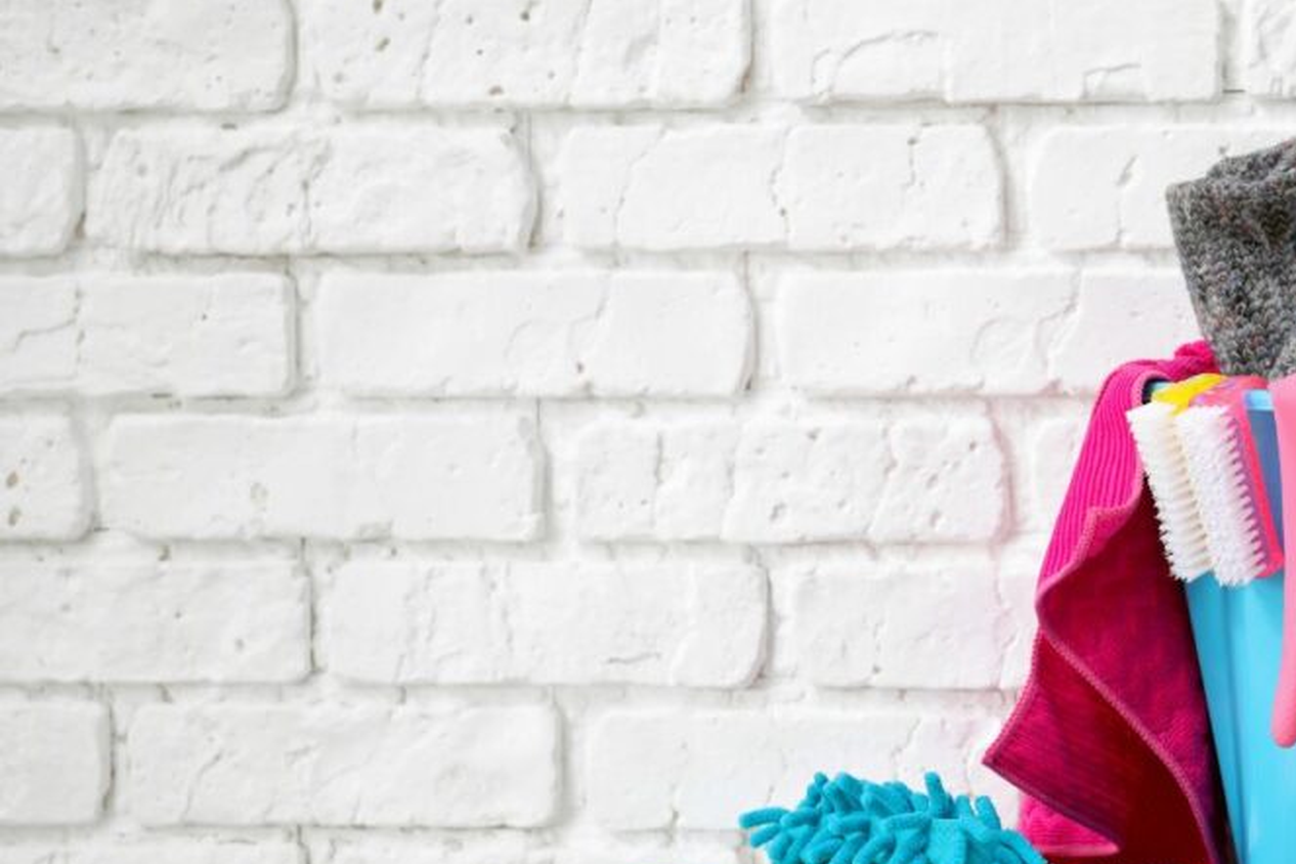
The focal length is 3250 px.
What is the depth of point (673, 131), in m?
1.702
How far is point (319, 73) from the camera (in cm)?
171.6
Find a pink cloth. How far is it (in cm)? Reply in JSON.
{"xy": [1115, 669], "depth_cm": 156.7}
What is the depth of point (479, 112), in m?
1.713
